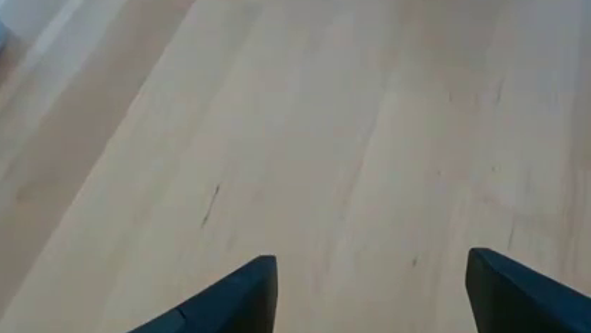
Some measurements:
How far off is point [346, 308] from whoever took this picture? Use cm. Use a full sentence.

Point [346, 308] appears at a camera distance of 19.5cm.

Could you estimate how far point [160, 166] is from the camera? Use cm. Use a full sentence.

The range from the camera to point [160, 166] is 24.9cm.

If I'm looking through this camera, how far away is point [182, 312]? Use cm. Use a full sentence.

Point [182, 312] has a depth from the camera of 7.0cm.

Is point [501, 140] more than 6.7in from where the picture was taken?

yes

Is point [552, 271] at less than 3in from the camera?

no

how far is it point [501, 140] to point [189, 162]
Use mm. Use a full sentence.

The real-world distance between point [501, 140] and point [189, 162] is approximately 161mm.

